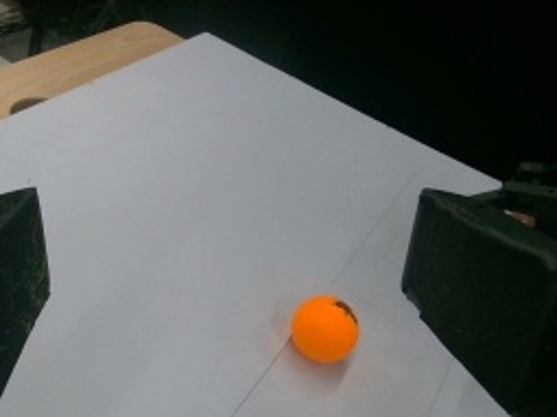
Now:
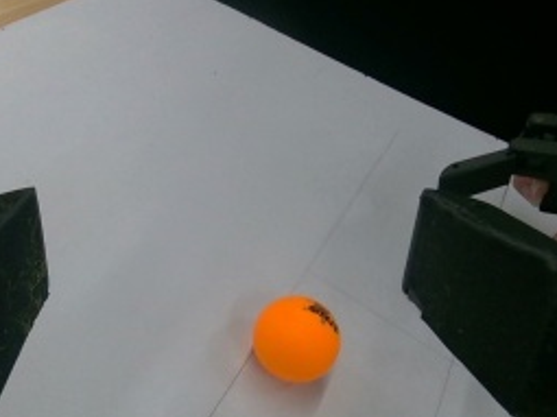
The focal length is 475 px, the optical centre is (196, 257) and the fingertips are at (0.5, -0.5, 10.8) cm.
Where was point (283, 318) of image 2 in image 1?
[315, 311]
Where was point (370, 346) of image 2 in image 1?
[384, 342]
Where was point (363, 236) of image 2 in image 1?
[382, 258]
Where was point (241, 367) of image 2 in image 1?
[280, 350]
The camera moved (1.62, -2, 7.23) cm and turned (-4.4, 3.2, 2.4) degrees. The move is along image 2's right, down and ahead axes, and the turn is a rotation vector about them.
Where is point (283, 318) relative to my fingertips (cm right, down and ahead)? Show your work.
In image 1: (315, 311)
Lens distortion: small
With the camera's turn undone = (315, 311) rotated by (4.4, -3.2, -2.4) degrees = (288, 269)
Parallax in y = 269 - 318 = -49 px
Pixels from centre = 269 - 257 = 12 px
Depth = (focal length * move down - pixels from centre * move ahead) / parallax = (475 * (-2) - 12 * 7.23) / (-49) = (-950 - 86.76) / (-49) = -1036.76 / (-49) = 21.2 cm
Right of the camera = (x - centre x) * depth / focal length = (283 - 196) * 21.2 / 475 = 3.9 cm
Down from the camera = (y - centre y) * depth / focal length = (318 - 257) * 21.2 / 475 = 2.7 cm
From the fingertips = (right, down, depth) - fingertips = (3.9, 2.7, 21.2) - (0.5, -0.5, 10.8) = (3.4, 3.2, 10.4) cm
Would the fingertips close on that exact spot? no
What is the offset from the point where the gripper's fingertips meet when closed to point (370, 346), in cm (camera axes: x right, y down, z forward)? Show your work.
In image 1: (384, 342)
Lens distortion: small
With the camera's turn undone = (384, 342) rotated by (4.4, -3.2, -2.4) degrees = (355, 296)
Parallax in y = 296 - 346 = -50 px
Pixels from centre = 296 - 257 = 39 px
Depth = (focal length * move down - pixels from centre * move ahead) / parallax = (475 * (-2) - 39 * 7.23) / (-50) = (-950 - 281.97) / (-50) = -1231.97 / (-50) = 24.6 cm
Right of the camera = (x - centre x) * depth / focal length = (370 - 196) * 24.6 / 475 = 9.0 cm
Down from the camera = (y - centre y) * depth / focal length = (346 - 257) * 24.6 / 475 = 4.6 cm
From the fingertips = (right, down, depth) - fingertips = (9.0, 4.6, 24.6) - (0.5, -0.5, 10.8) = (8.5, 5.1, 13.8) cm
Would the fingertips close on that exact spot? no
